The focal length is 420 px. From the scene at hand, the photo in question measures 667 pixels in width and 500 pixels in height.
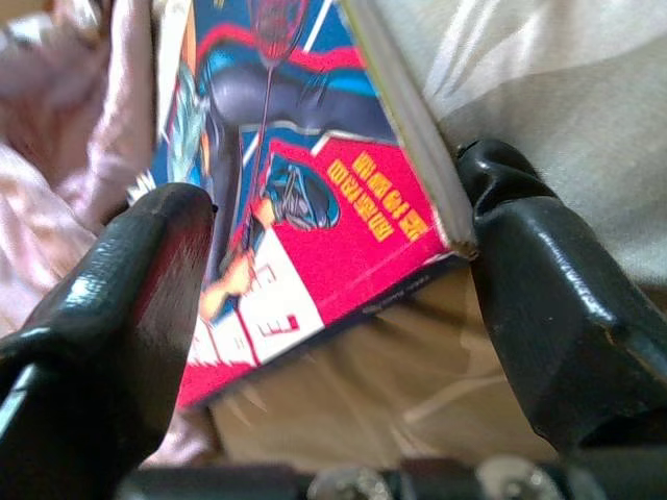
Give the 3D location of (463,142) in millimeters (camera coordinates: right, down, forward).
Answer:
(31, -25, 96)

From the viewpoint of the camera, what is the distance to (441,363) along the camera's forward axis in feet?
0.39

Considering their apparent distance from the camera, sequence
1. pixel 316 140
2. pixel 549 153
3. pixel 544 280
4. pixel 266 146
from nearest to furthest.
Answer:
1. pixel 544 280
2. pixel 549 153
3. pixel 316 140
4. pixel 266 146

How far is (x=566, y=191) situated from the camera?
0.275 feet

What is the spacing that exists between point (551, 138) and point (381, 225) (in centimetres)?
3.9

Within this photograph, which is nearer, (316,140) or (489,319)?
(489,319)

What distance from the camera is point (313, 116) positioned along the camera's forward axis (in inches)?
4.46

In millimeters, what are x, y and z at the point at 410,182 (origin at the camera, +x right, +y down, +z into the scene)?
(17, -14, 87)

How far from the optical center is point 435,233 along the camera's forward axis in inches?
3.27

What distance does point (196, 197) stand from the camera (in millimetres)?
84

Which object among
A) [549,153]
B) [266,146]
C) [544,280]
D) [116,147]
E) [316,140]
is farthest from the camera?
[116,147]

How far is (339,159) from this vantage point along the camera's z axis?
105mm

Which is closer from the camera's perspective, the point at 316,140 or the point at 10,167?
the point at 316,140

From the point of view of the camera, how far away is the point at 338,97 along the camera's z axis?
0.336 ft

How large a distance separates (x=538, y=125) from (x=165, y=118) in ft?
0.71

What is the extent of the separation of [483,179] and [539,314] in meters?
0.03

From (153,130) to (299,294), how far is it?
216 mm

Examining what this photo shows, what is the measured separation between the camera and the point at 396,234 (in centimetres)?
9.1

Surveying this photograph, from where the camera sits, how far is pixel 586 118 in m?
0.08

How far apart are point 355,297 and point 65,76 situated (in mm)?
326

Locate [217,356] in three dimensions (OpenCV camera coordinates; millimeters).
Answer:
(-49, 47, 179)

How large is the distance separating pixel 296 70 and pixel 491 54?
0.176ft
